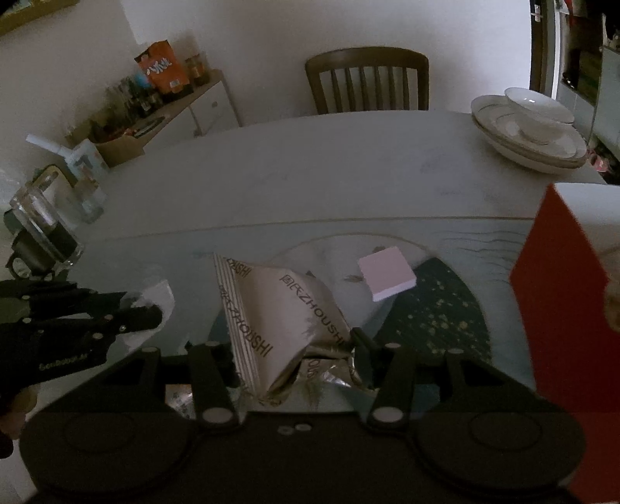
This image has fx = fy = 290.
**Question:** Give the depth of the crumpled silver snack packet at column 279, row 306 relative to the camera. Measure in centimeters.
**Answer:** 12.7

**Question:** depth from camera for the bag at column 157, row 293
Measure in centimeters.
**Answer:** 20.2

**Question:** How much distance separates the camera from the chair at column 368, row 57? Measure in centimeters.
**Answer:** 83.1

